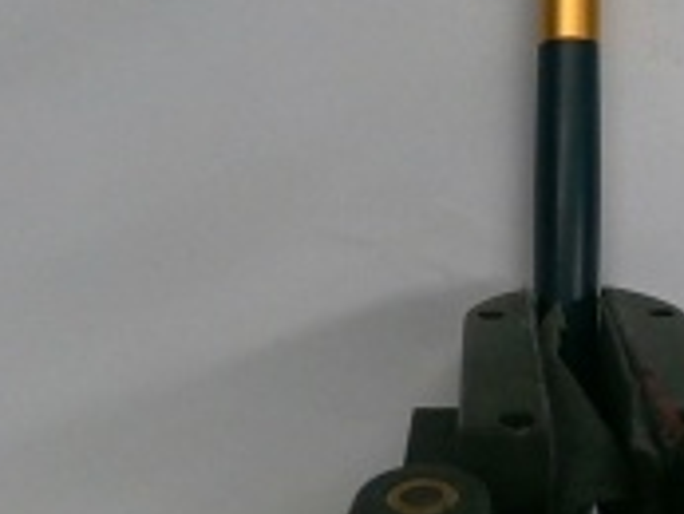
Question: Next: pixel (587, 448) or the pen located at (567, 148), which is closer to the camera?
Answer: pixel (587, 448)

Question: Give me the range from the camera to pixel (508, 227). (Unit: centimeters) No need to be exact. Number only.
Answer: 10

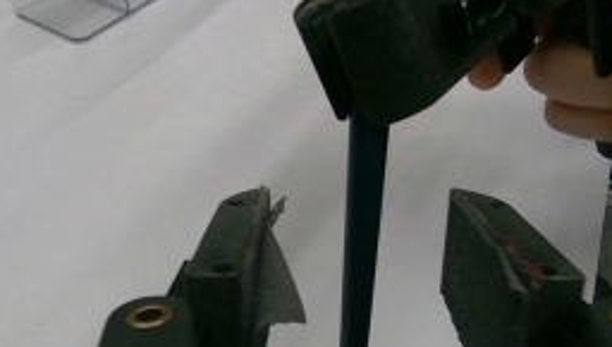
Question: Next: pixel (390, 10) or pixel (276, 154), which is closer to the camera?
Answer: pixel (390, 10)

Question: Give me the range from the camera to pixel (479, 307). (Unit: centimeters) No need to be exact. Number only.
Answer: 9

